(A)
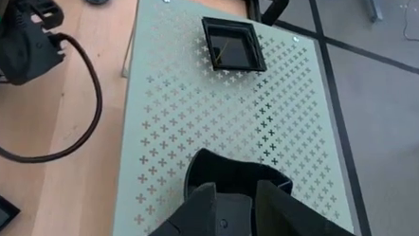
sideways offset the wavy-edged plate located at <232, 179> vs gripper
Right by 0.013 m.
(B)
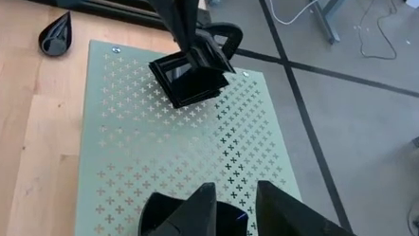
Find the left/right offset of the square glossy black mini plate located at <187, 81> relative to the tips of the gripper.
Left by 0.028 m.
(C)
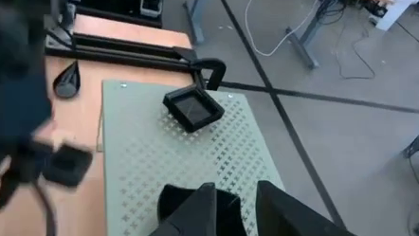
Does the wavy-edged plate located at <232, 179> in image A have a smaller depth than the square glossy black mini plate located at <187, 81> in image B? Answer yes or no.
Yes.
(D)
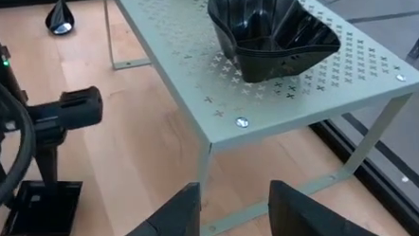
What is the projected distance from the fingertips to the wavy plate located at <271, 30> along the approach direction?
0.208 m.
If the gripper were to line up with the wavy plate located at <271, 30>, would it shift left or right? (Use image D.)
Right.
